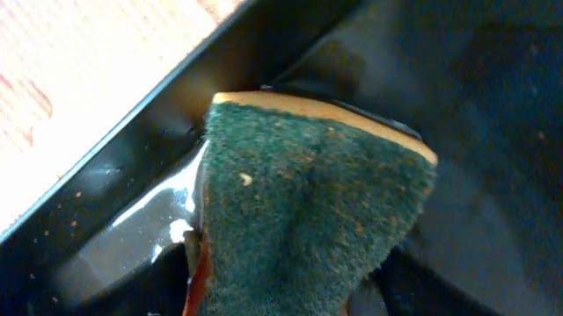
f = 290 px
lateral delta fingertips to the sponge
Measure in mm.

9 right

